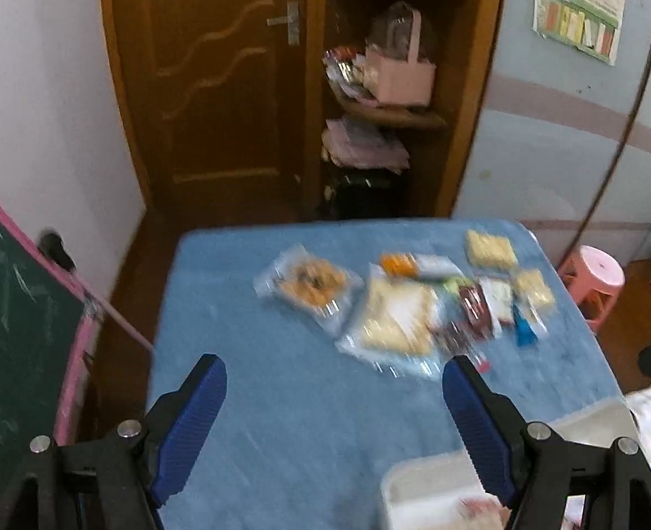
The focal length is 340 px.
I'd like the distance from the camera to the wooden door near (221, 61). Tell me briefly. 46 inches or so.
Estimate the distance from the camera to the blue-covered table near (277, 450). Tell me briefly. The camera is 13 inches from the blue-covered table near (277, 450).
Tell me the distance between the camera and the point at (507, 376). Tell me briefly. Its depth is about 15 inches.
